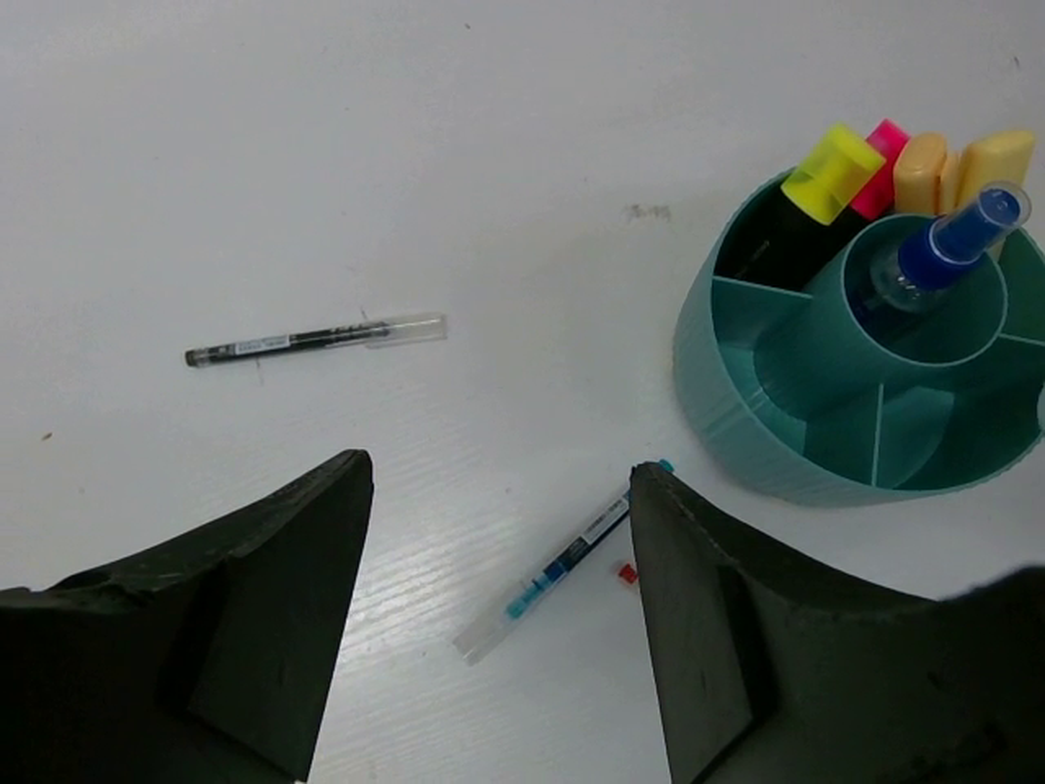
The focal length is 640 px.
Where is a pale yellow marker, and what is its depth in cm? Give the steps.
Position in the image: (916, 172)
Endpoints: (911, 210), (925, 135)
Span in pixels = sqrt((925 - 911)^2 + (210 - 135)^2) = 76 px
True span: about 2.8 cm
Depth = focal length * true span / span in pixels = 640 * 2.8 / 76 = 23.6 cm
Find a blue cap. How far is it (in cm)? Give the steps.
Position in the image: (934, 257)
Endpoints: (950, 215), (982, 256)
Span in pixels = sqrt((982 - 950)^2 + (256 - 215)^2) = 52 px
True span: about 1.8 cm
Depth = focal length * true span / span in pixels = 640 * 1.8 / 52 = 22.2 cm
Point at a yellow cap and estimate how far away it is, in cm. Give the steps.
Position in the image: (843, 162)
Endpoints: (809, 154), (855, 194)
Span in pixels = sqrt((855 - 809)^2 + (194 - 154)^2) = 61 px
True span: about 2.5 cm
Depth = focal length * true span / span in pixels = 640 * 2.5 / 61 = 26.2 cm
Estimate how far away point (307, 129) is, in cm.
39.2
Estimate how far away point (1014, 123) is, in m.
0.39
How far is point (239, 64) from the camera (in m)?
0.40
